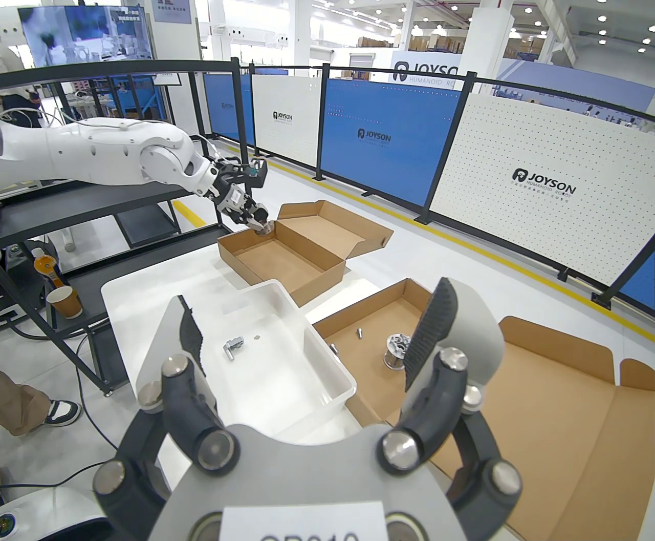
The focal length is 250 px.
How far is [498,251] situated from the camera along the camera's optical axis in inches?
72.37

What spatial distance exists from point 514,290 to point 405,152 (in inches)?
52.47

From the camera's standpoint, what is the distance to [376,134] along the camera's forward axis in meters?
2.137

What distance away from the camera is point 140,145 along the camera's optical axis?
38.4cm

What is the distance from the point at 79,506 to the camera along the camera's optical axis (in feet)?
1.513

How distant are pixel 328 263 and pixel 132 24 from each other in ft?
12.394

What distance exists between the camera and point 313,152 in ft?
8.842

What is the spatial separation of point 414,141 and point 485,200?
28.36 inches

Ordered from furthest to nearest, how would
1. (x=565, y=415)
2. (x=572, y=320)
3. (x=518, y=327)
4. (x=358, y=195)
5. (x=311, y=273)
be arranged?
(x=358, y=195), (x=572, y=320), (x=311, y=273), (x=518, y=327), (x=565, y=415)

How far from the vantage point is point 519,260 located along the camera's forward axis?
1760 mm

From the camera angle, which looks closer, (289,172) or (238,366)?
(238,366)

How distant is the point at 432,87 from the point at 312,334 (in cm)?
210.2

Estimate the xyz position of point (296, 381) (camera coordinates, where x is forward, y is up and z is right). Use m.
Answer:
(0.455, -0.206, -0.044)

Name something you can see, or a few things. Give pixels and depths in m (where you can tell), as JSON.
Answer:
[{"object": "clear plastic bin", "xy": [317, 358]}, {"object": "flange", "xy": [263, 225], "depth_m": 0.636}, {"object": "paper cup", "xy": [66, 301], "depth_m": 0.725}, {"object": "small metal bracket", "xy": [234, 347], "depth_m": 0.499}, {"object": "bottle", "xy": [44, 266], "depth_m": 0.719}]

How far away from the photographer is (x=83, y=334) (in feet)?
3.608

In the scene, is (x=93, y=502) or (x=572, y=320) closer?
(x=93, y=502)

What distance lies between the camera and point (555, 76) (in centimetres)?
179.9

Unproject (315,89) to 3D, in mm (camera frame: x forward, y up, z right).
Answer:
(2383, 1803, -48)
